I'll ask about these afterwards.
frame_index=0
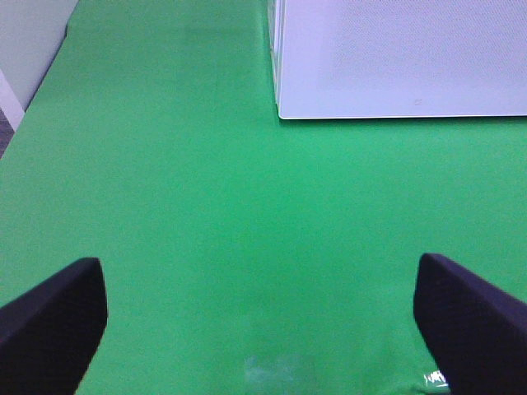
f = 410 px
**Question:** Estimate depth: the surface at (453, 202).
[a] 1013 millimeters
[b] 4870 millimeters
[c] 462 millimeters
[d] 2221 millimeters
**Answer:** [c] 462 millimeters

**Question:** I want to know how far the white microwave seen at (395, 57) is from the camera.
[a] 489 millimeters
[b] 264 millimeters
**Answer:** [a] 489 millimeters

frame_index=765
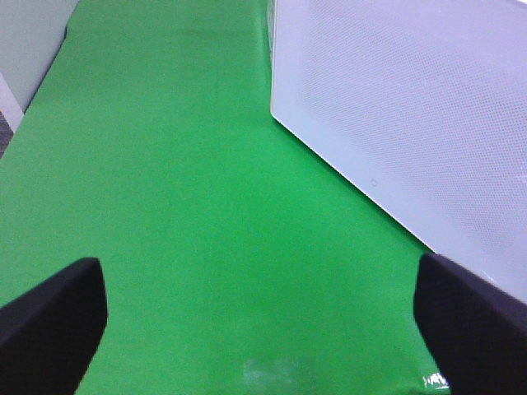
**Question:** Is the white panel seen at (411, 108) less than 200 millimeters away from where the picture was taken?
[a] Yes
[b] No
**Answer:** [b] No

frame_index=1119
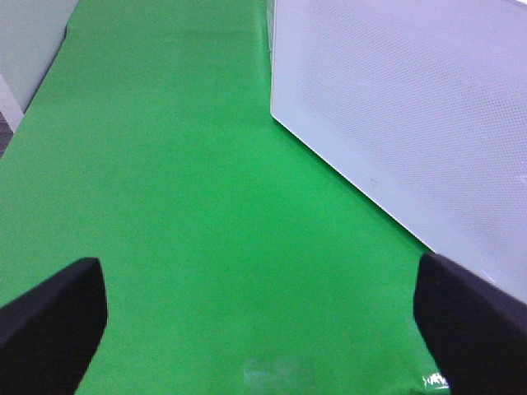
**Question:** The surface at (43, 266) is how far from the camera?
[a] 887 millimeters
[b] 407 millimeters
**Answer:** [b] 407 millimeters

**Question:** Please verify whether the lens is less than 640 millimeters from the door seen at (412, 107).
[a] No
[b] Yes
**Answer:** [b] Yes

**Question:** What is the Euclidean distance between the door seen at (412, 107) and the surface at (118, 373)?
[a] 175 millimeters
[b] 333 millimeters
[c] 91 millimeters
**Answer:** [b] 333 millimeters

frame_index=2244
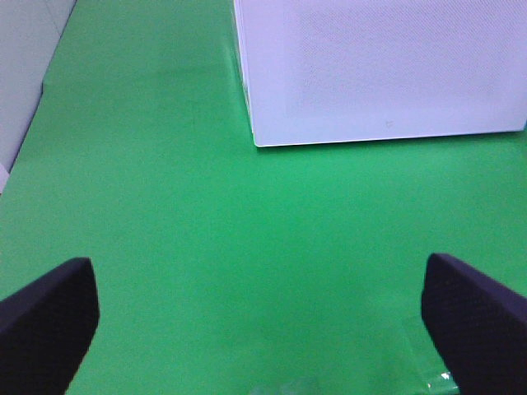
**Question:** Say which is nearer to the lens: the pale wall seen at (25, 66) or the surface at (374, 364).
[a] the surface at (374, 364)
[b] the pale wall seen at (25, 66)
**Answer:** [a] the surface at (374, 364)

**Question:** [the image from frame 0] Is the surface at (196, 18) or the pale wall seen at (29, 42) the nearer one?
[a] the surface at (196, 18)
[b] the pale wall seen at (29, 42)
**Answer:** [b] the pale wall seen at (29, 42)

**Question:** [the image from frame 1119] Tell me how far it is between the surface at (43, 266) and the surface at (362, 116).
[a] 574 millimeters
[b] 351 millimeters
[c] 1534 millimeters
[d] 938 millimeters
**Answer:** [b] 351 millimeters

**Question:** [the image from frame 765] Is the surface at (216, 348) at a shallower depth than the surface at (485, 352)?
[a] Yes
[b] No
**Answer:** [b] No

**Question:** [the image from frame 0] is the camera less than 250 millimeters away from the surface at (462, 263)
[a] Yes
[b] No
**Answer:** [b] No

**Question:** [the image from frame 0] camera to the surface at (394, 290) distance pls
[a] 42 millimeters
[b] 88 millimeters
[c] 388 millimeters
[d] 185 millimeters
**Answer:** [c] 388 millimeters

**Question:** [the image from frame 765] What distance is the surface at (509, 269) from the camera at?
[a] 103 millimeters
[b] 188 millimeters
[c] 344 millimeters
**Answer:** [c] 344 millimeters

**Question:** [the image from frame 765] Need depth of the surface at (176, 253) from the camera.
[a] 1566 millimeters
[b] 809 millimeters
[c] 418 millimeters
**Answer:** [c] 418 millimeters

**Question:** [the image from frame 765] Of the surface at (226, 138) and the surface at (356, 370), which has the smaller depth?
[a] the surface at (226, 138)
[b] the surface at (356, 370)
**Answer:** [b] the surface at (356, 370)

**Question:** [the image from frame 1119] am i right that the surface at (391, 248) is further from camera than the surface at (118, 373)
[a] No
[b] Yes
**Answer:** [b] Yes

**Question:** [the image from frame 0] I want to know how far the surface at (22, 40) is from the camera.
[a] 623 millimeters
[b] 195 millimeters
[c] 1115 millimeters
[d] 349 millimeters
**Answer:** [a] 623 millimeters

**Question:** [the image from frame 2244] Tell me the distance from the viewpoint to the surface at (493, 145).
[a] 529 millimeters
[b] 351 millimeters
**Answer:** [a] 529 millimeters

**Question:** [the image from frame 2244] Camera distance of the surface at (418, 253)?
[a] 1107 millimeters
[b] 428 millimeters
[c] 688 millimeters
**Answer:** [b] 428 millimeters

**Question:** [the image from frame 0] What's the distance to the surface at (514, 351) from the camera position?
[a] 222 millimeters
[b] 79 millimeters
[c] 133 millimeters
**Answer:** [b] 79 millimeters

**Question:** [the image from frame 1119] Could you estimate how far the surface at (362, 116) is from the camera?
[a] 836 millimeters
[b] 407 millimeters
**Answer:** [b] 407 millimeters

